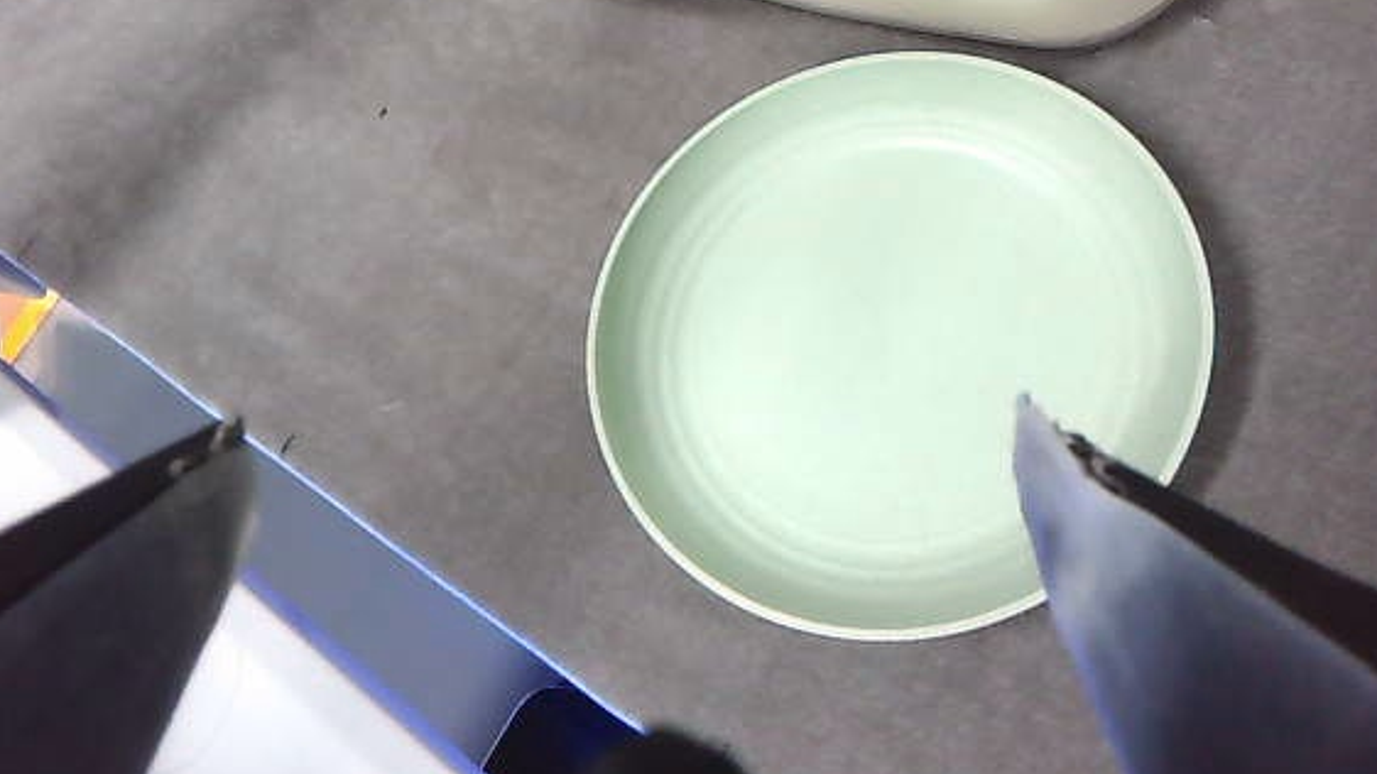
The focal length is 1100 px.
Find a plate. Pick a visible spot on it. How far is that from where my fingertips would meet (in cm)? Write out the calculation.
Where the fingertips would meet: pixel (643, 447), depth ≈ 13.4 cm
Plate: pixel (900, 243), depth ≈ 38.8 cm
Ahead = object depth − fingertip depth = 38.8 − 13.4 = 25.4 cm
Right of the fingertips ≈ 9.0 cm
Down from the fingertips ≈ -2.3 cm
Straight-line distance = √(ahead² + right² + down²) = √(25.4² + 9.0² + (-2.3)²) = 27.0 cm
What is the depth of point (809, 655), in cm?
34.7
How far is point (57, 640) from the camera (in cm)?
9.1
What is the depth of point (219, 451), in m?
0.116
